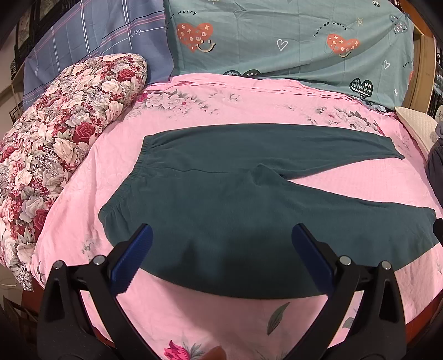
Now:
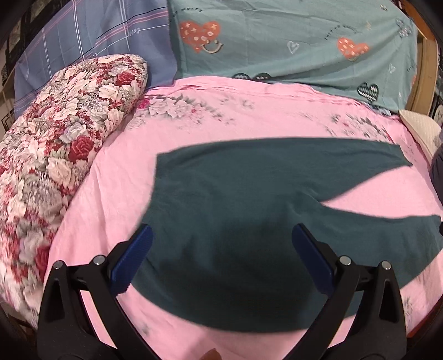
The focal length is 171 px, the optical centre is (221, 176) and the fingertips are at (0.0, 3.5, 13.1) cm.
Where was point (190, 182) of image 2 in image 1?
[169, 158]
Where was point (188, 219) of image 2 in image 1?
[161, 185]
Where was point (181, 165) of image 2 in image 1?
[164, 144]
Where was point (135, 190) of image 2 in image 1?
[124, 165]
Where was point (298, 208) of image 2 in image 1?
[261, 181]
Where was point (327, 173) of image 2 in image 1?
[299, 155]
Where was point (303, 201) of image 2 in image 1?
[266, 176]
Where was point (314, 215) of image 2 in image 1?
[279, 189]
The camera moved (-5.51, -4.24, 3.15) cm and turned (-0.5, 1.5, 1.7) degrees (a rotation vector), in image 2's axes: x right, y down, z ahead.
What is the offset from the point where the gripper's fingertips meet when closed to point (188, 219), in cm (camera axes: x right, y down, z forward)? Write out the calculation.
Match in image 1: (161, 185)
Lens distortion: small
Without the rotation = (161, 185) rotated by (0.5, -1.5, -1.7) degrees = (156, 185)
Disparity in y = 185 - 219 = -34 px
Pixels from centre = 185 - 176 = 9 px
Depth = (focal length * move down - pixels from centre * move ahead) / disparity = (171 * (-4.24) - 9 * 3.15) / (-34) = (-725.04 - 28.35) / (-34) = -753.39 / (-34) = 22.2 cm
Right of the camera ≈ -4.4 cm
Down from the camera ≈ 5.9 cm
Offset = (right, down, depth) - fingertips = (-4.4, 5.9, 22.2) - (0.0, 3.5, 13.1) = (-4.4, 2.4, 9.1) cm
Is that point where the fingertips would close? no
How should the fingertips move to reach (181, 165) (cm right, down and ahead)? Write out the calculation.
Match in image 1: (164, 144)
Lens distortion: too large to triangulate
Depth by eye ≈ 28.9 cm
Right of the camera = (x - centre x) * depth / focal length = (181 - 221) * 28.9 / 171 = -6.8 cm
Down from the camera = (y - centre y) * depth / focal length = (165 - 176) * 28.9 / 171 = -1.9 cm
Offset = (right, down, depth) - fingertips = (-6.8, -1.9, 28.9) - (0.0, 3.5, 13.1) = (-6.8, -5.4, 15.8) cm
Is that point where the fingertips would close? no
